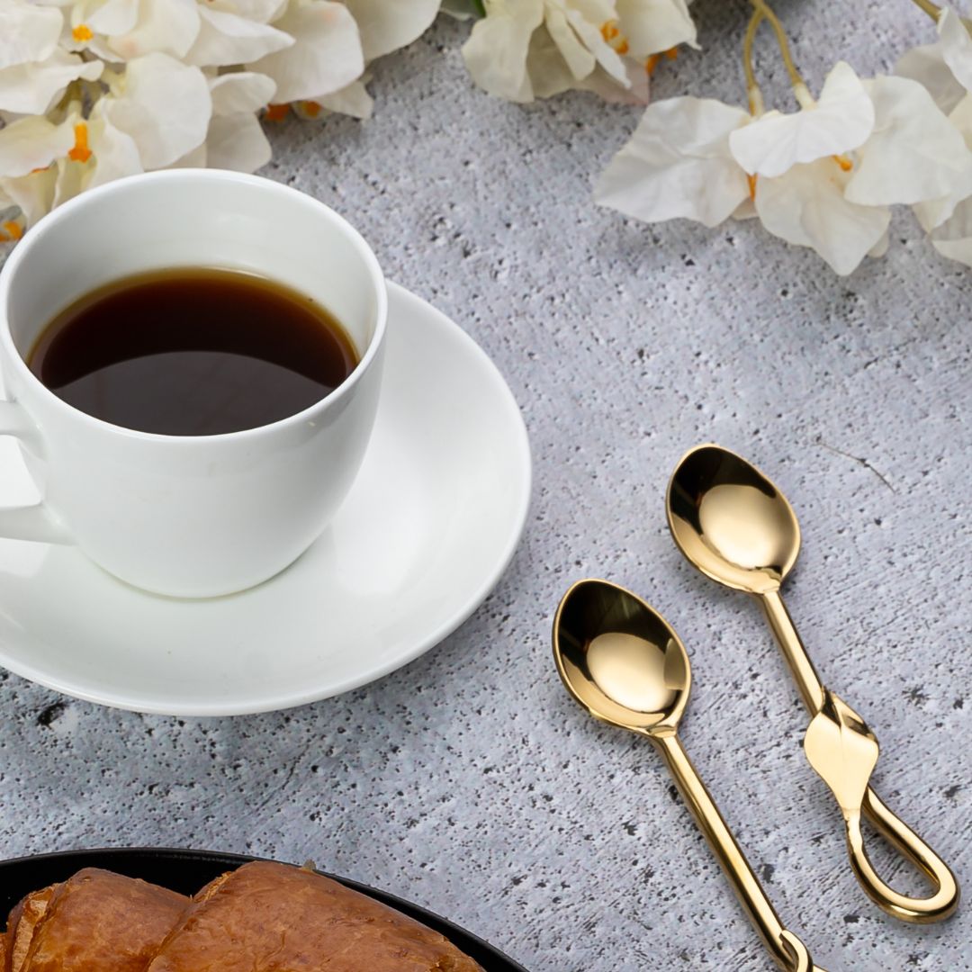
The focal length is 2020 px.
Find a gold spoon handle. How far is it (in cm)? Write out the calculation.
Position in the image: (859, 787)
Edges: (765, 594), (928, 921)
Apparent span = sqrt((928 - 765)**2 + (921 - 594)**2) = 365 px
Actual span ~ 7.4 cm
Distance = focal length * actual span / apparent span = 2020 * 7.4 / 365 = 41.0 cm
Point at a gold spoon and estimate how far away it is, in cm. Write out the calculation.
Position in the image: (837, 737)
Edges: (693, 449), (926, 920)
Apparent span = sqrt((926 - 693)**2 + (920 - 449)**2) = 525 px
Actual span ~ 11.4 cm
Distance = focal length * actual span / apparent span = 2020 * 11.4 / 525 = 43.9 cm
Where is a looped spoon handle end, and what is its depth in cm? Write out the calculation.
Position in the image: (909, 851)
Edges: (859, 812), (942, 919)
Apparent span = sqrt((942 - 859)**2 + (919 - 812)**2) = 135 px
Actual span ~ 2.7 cm
Distance = focal length * actual span / apparent span = 2020 * 2.7 / 135 = 40.4 cm
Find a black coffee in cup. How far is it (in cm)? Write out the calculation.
Position in the image: (193, 351)
Edges: (31, 354), (354, 351)
Apparent span = sqrt((354 - 31)**2 + (354 - 351)**2) = 323 px
Actual span ~ 6.5 cm
Distance = focal length * actual span / apparent span = 2020 * 6.5 / 323 = 40.7 cm
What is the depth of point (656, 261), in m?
0.50
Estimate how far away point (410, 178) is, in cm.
50.9
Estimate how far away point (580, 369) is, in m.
0.48
